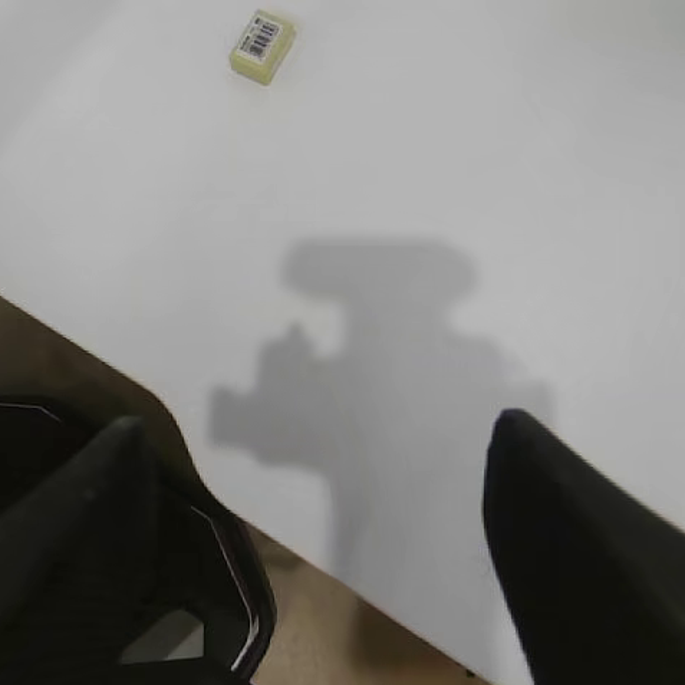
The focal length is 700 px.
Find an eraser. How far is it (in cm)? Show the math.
Pixel: (260, 43)
Edges: (241, 34), (283, 59)
Size in pixels = sqrt((283 - 241)^2 + (59 - 34)^2) = 49 px
Actual size: about 2.3 cm
Distance from the camera = focal length * actual size / size in pixels = 700 * 2.3 / 49 = 32.9 cm
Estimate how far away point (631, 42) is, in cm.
36.3
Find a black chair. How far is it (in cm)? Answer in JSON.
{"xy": [43, 546], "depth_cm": 7.9}
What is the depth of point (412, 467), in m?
0.30
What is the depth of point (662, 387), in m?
0.32
